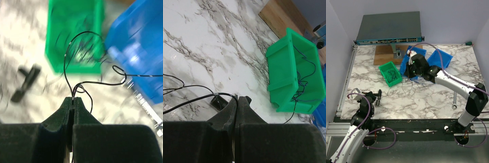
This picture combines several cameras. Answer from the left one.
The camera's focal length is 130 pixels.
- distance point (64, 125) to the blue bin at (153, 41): 0.298 m
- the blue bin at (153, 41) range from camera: 0.291 m
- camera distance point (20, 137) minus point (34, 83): -0.361 m
